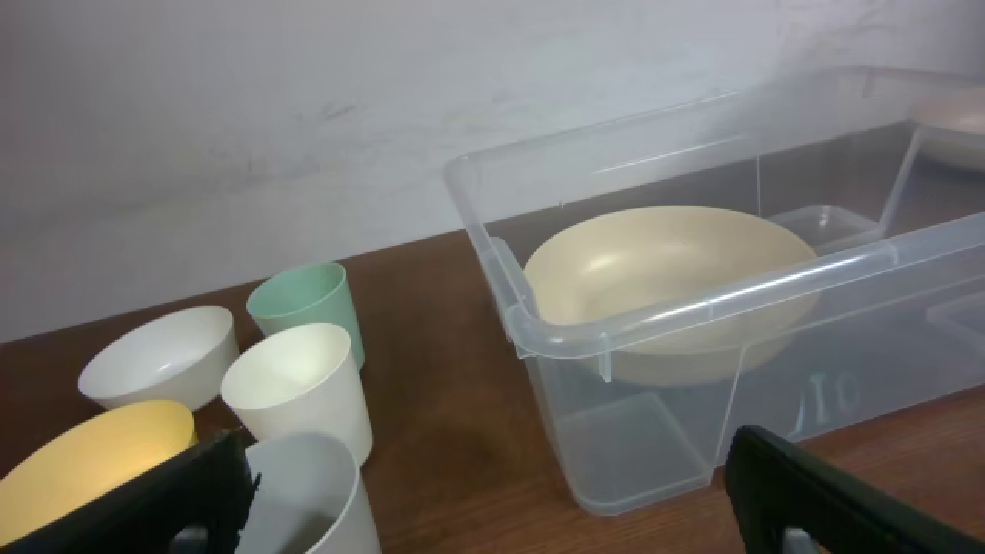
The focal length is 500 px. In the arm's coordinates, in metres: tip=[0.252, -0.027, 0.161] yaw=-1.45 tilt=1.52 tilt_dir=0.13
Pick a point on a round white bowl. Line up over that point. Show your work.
Round white bowl: pixel (641, 256)
Where the gripper would land: below the picture
Offset right in the picture: about 0.104 m
Offset up in the picture: about 0.315 m
Picture right, in the arm's axes = (cos(yaw), sin(yaw)) = (cos(-1.45), sin(-1.45)) = (0.121, -0.993)
Picture up, in the arm's axes = (-sin(yaw), cos(yaw)) = (0.993, 0.121)
Move = offset right * picture right + offset up * picture up = 0.104 * (0.121, -0.993) + 0.315 * (0.993, 0.121) = (0.325, -0.065) m
New position = tip + move = (0.252, -0.027) + (0.325, -0.065) = (0.577, -0.092) m
Distance to move = sqrt(0.325^2 + (-0.065)^2) = 0.331 m
Lined up to begin with (within 0.02 m)? 0.331 >= 0.02, so no
